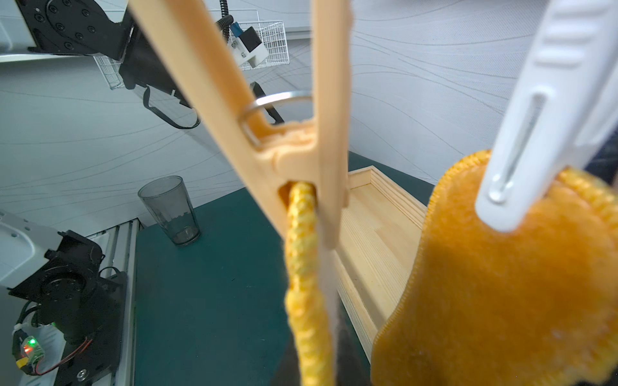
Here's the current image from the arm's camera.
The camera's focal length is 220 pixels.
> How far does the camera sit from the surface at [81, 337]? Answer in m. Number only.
0.33
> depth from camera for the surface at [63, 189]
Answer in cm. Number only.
51
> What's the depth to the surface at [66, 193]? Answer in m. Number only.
0.52
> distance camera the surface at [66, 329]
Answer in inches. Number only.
12
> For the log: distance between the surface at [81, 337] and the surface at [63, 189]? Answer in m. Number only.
0.37
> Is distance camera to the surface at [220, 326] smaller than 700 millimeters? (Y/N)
Y
